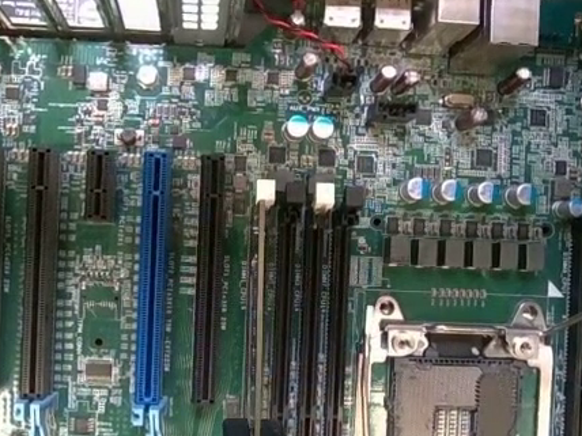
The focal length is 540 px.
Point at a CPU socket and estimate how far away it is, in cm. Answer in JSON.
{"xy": [454, 421], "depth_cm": 20.1}
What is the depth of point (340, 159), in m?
0.201
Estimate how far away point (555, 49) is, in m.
0.204
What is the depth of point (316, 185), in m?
0.184
